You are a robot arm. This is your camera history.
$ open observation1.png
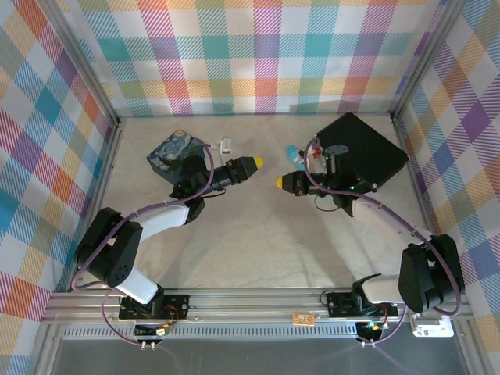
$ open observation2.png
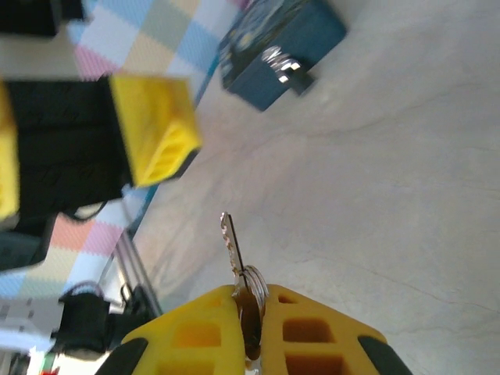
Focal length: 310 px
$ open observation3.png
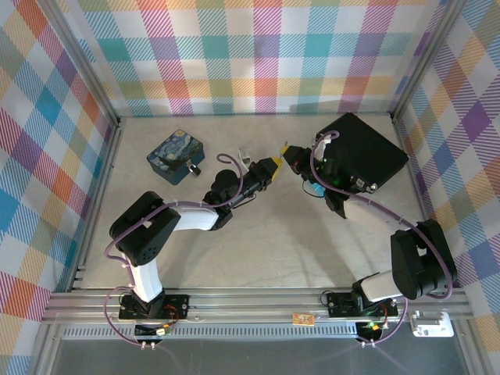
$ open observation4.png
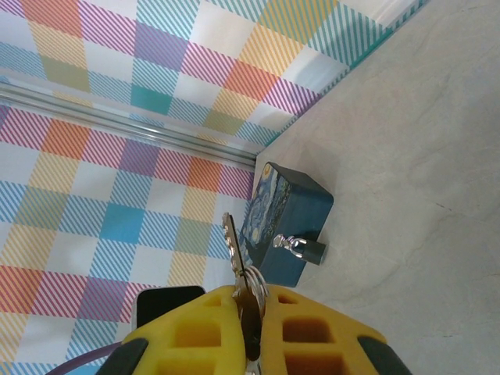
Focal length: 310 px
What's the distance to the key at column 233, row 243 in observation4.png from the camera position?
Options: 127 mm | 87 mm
87 mm
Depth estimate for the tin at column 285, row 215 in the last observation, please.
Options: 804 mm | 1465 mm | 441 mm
441 mm
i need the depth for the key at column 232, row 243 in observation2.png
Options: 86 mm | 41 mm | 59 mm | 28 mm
86 mm
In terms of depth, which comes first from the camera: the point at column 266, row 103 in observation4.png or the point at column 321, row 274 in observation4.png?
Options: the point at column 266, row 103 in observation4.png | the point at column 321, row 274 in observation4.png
the point at column 321, row 274 in observation4.png
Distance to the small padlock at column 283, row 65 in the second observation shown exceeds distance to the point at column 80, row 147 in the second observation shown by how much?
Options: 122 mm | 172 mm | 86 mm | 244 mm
244 mm
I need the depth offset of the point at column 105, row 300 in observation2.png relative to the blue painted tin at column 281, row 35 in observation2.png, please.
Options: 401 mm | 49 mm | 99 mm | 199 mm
99 mm
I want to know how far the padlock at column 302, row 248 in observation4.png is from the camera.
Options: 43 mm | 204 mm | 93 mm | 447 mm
447 mm
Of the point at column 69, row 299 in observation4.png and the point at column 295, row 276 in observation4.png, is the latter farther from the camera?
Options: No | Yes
No
